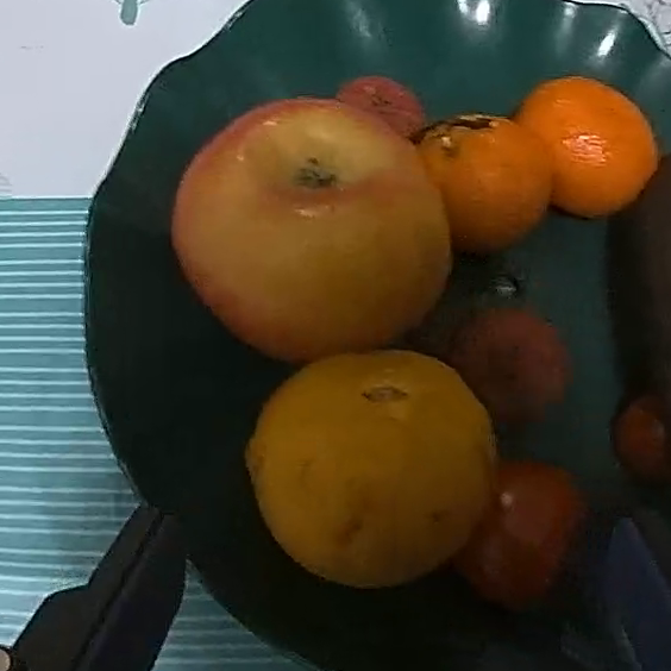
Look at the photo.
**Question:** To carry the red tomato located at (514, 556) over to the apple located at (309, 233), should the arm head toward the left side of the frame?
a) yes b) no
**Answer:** a) yes

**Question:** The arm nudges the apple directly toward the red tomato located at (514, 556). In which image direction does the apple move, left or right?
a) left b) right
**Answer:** b) right

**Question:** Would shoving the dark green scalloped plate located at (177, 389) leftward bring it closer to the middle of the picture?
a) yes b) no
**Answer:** b) no

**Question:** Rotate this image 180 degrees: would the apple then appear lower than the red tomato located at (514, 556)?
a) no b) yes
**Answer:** b) yes

